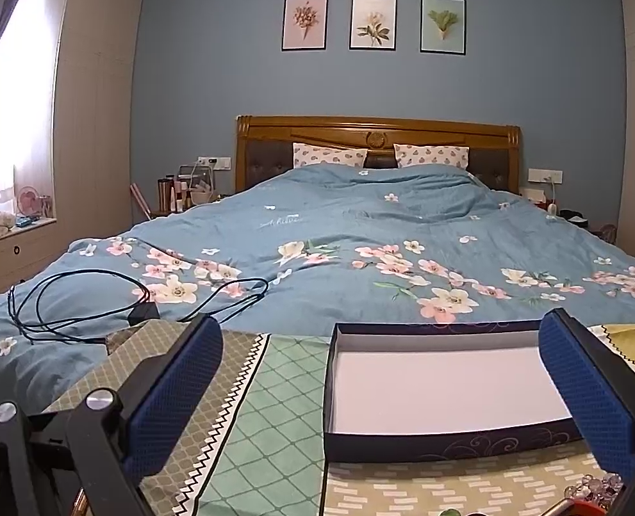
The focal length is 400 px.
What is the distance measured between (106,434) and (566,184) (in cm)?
281.1

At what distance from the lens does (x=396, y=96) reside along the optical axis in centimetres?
229.6

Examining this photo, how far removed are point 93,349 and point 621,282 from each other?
118.8 centimetres

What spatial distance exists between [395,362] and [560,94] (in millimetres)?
2525

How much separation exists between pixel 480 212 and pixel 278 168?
127.9cm

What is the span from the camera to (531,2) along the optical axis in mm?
1925

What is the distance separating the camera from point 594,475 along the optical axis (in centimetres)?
21.8

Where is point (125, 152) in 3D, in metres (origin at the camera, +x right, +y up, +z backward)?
(-1.481, 0.738, -2.669)

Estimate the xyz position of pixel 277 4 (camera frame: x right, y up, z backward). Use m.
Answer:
(-0.332, 1.672, -2.252)

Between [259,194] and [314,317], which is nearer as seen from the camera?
[314,317]

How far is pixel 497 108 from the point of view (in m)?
2.194

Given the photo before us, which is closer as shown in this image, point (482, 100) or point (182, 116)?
point (482, 100)

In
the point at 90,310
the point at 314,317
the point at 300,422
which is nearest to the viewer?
the point at 300,422

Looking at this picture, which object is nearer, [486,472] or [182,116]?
[486,472]

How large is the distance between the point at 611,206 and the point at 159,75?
11.311 feet

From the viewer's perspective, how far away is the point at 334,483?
0.846 feet

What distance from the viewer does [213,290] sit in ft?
2.908

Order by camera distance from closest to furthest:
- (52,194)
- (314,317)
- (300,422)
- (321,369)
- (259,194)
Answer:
(300,422)
(321,369)
(314,317)
(259,194)
(52,194)

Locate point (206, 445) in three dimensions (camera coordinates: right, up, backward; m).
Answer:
(-0.096, -0.155, -0.290)

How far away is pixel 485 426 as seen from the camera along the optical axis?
304 mm

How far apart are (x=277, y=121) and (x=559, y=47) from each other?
1976mm

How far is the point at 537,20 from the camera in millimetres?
1957

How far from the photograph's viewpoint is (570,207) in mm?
2281
